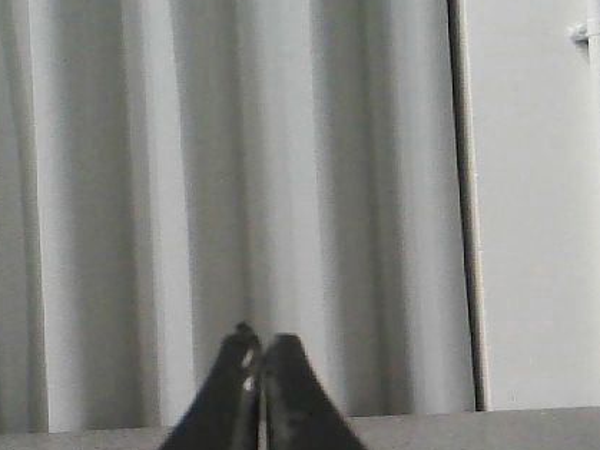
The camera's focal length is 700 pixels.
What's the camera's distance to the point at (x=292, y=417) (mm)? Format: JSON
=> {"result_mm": 87}
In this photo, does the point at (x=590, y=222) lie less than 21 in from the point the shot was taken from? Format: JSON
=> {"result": false}
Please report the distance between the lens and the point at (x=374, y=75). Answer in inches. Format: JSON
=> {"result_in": 28.8}
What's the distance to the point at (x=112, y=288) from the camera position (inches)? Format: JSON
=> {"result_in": 28.9}
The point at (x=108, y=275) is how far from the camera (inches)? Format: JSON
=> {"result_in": 28.8}
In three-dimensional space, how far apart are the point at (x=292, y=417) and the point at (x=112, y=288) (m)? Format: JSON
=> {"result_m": 0.677}
